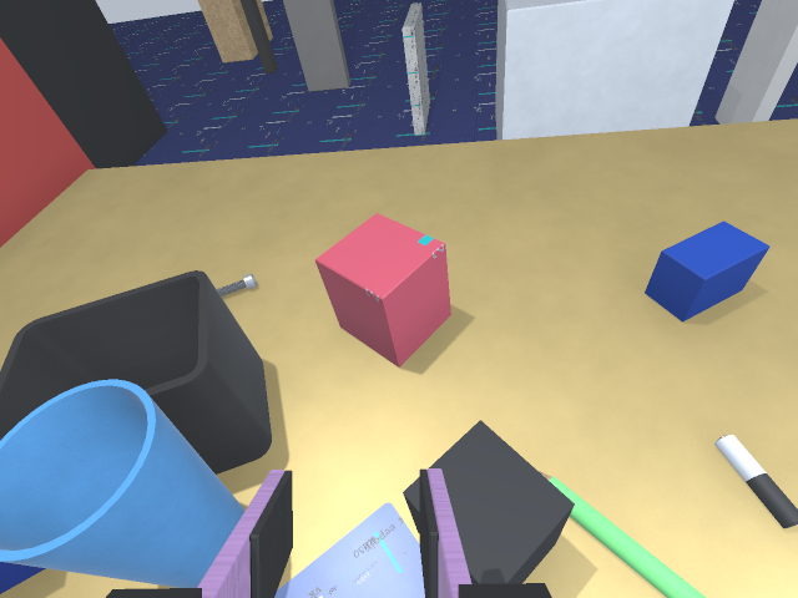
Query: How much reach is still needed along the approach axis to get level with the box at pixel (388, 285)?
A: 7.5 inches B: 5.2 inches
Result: B
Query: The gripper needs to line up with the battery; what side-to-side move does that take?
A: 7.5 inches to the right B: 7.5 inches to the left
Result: A
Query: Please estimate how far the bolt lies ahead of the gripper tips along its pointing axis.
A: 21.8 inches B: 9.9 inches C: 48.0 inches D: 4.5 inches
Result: B
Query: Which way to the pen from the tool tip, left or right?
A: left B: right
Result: B
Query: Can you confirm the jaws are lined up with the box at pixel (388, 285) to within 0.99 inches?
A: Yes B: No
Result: B
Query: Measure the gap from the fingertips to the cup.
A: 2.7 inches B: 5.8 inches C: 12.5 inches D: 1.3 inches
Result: B
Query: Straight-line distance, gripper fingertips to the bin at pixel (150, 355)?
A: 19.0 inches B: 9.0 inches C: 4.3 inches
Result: B
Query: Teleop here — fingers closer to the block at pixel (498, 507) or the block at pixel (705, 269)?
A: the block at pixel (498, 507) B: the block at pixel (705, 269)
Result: A
